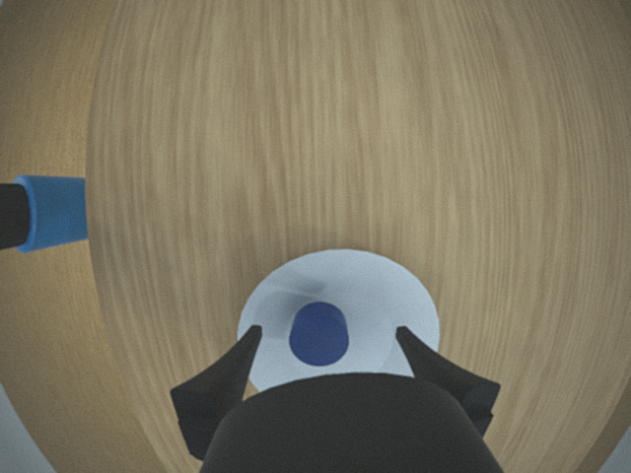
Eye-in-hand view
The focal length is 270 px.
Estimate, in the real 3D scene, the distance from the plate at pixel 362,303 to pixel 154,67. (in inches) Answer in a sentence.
In the real scene, the plate at pixel 362,303 and pixel 154,67 are separated by 10.1 inches, point to point.
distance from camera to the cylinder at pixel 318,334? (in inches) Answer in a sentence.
The depth of the cylinder at pixel 318,334 is 6.6 inches.
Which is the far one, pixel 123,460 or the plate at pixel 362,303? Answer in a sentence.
Seen from the camera, of pixel 123,460 and the plate at pixel 362,303 the further one is pixel 123,460.
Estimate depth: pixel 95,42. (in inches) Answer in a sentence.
Along the camera's viewing axis, pixel 95,42 is 38.6 inches out.
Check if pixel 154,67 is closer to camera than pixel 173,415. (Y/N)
Y.
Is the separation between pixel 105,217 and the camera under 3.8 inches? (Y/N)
N.
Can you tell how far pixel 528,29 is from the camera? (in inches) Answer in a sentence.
From the viewpoint of this photo, pixel 528,29 is 6.0 inches away.
